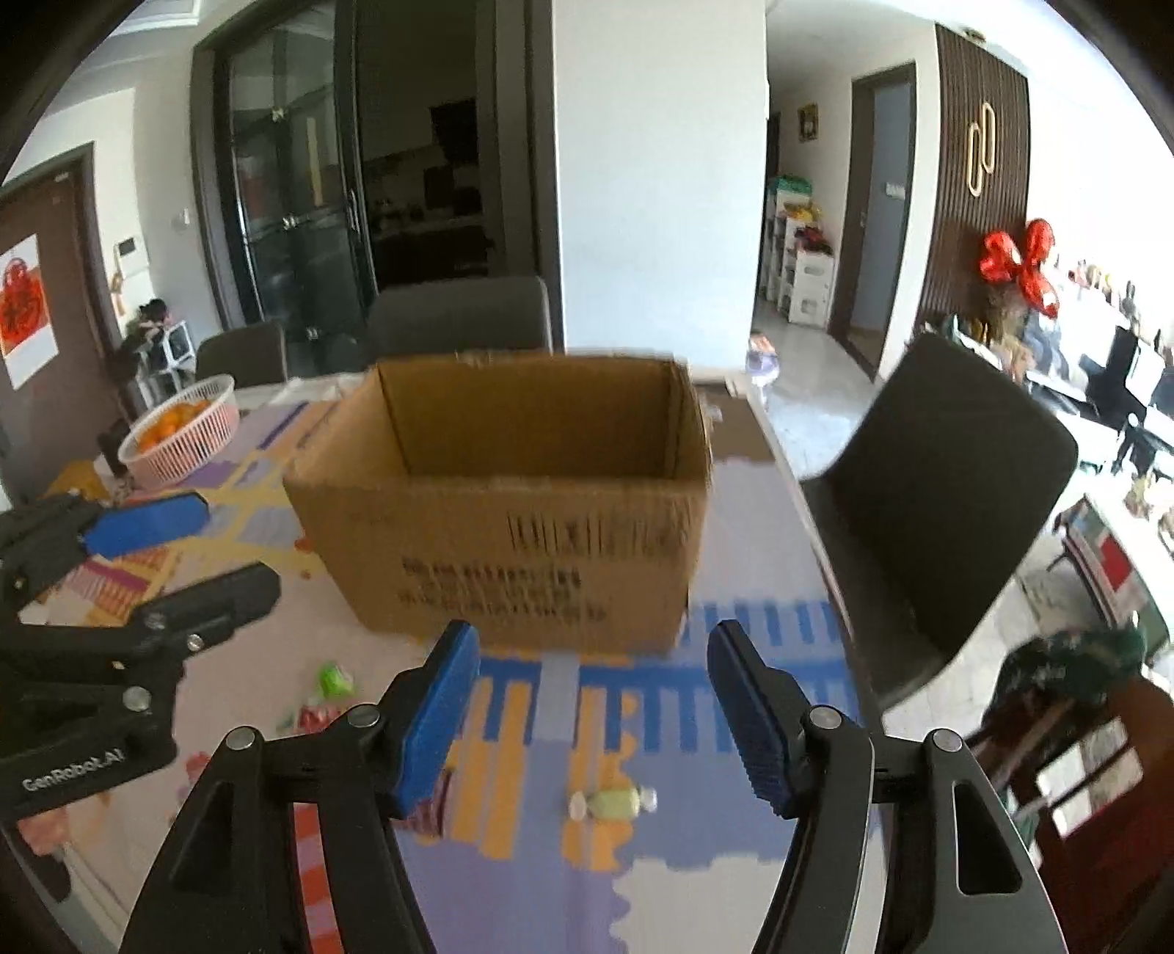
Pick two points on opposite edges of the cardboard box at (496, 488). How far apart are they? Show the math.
Physical span ~ 20.0 cm
Edges: (491, 643), (502, 355)
Span in the image = sqrt((502 - 491)**2 + (643 - 355)**2) = 288 px
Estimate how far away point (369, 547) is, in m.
0.232
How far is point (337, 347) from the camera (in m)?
1.605
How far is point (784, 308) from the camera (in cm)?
319.0
